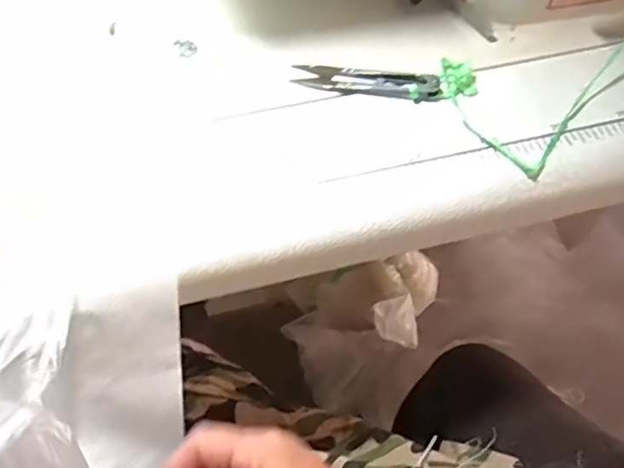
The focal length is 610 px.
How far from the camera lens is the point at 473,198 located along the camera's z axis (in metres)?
0.385

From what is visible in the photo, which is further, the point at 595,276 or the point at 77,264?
the point at 595,276

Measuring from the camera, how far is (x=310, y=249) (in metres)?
0.363

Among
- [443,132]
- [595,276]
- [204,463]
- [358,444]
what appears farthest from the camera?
[595,276]

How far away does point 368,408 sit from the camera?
0.851 m

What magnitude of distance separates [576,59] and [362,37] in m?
0.149

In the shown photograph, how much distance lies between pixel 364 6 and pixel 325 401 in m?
0.558

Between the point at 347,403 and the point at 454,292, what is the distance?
22.9 cm

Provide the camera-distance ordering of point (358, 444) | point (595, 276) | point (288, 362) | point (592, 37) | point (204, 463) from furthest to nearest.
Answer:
point (288, 362) > point (595, 276) > point (358, 444) > point (592, 37) > point (204, 463)

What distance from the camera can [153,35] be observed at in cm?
43.4

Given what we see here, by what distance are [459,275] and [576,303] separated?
0.524 ft

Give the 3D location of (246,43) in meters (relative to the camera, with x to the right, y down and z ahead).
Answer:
(-0.048, -0.139, 0.449)

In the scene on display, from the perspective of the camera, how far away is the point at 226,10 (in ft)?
1.524

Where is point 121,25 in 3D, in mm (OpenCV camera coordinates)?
(-134, -147, 430)

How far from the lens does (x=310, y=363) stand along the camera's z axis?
853mm

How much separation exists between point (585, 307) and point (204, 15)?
0.642m

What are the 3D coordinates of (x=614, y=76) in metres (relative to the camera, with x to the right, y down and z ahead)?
(0.203, -0.106, 0.417)

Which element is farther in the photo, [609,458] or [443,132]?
[609,458]

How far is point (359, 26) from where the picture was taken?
18.28 inches

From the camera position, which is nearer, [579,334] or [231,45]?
[231,45]

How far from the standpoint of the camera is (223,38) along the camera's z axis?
446mm

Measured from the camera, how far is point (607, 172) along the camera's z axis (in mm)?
397

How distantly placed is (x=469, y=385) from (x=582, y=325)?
0.338 m
